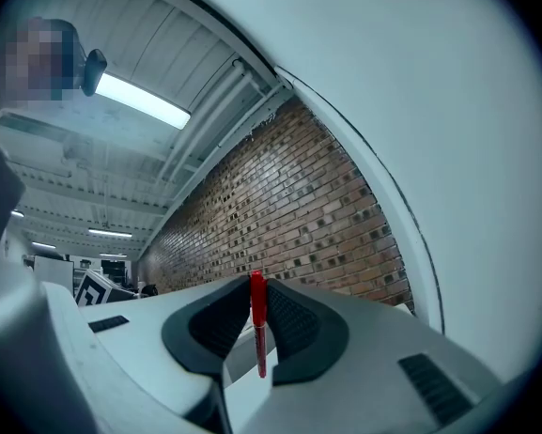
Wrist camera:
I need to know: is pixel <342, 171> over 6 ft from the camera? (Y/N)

N

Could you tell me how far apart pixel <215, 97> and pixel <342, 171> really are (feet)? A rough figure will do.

Approx. 4 ft

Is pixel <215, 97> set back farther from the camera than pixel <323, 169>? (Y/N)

Y

